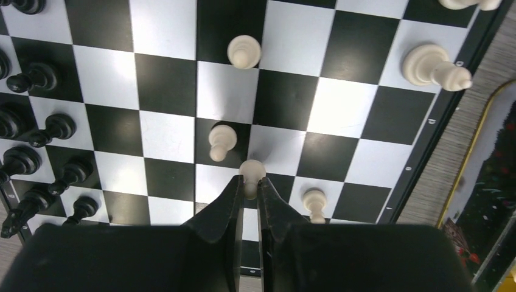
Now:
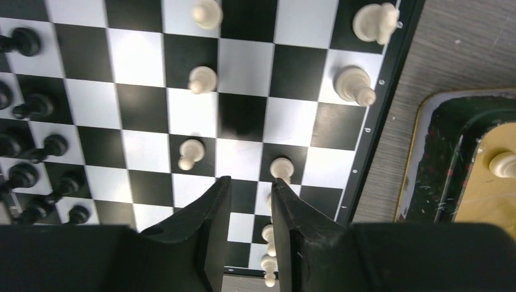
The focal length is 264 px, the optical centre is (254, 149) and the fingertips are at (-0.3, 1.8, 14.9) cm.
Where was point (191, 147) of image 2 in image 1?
[222, 134]
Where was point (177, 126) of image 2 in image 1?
[206, 109]
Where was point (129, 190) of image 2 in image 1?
[145, 181]
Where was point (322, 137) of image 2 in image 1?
[376, 127]
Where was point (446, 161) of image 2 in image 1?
out of view
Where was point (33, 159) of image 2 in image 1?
[34, 142]
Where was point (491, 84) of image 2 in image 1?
out of view
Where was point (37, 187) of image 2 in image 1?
[38, 173]
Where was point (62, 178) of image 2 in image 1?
[68, 165]
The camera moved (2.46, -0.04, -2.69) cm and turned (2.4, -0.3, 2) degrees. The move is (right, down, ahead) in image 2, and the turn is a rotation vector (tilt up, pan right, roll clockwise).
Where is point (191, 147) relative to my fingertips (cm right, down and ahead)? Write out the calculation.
Match in image 1: (222, 134)
Lens distortion: small
Corrected for the turn = (222, 134) rotated by (-2.4, 0.3, -2) degrees = (223, 146)
Parallax in x = 223 - 191 = 32 px
Pixels from centre = 223 - 254 = -31 px
Depth = (focal length * move right - pixels from centre * move ahead) / parallax = (264 * 2.46 - (-31) * (-2.69)) / 32 = (649.44 - 83.39) / 32 = 566.05 / 32 = 17.7 cm
Right of the camera = (x - centre x) * depth / focal length = (191 - 254) * 17.7 / 264 = -4.2 cm
Down from the camera = (y - centre y) * depth / focal length = (147 - 149) * 17.7 / 264 = -0.1 cm
Offset = (right, down, depth) - fingertips = (-4.2, -0.1, 17.7) - (-0.3, 1.8, 14.9) = (-3.9, -1.9, 2.8) cm
Between the fingers? no
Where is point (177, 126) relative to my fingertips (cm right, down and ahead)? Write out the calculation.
Match in image 1: (206, 109)
Lens distortion: small
Corrected for the turn = (206, 109) rotated by (-2.4, 0.3, -2) degrees = (207, 122)
Parallax in x = 207 - 177 = 30 px
Pixels from centre = 207 - 254 = -47 px
Depth = (focal length * move right - pixels from centre * move ahead) / parallax = (264 * 2.46 - (-47) * (-2.69)) / 30 = (649.44 - 126.43) / 30 = 523.01 / 30 = 17.4 cm
Right of the camera = (x - centre x) * depth / focal length = (177 - 254) * 17.4 / 264 = -5.1 cm
Down from the camera = (y - centre y) * depth / focal length = (126 - 149) * 17.4 / 264 = -1.5 cm
Offset = (right, down, depth) - fingertips = (-5.1, -1.5, 17.4) - (-0.3, 1.8, 14.9) = (-4.8, -3.3, 2.5) cm
Between the fingers? no
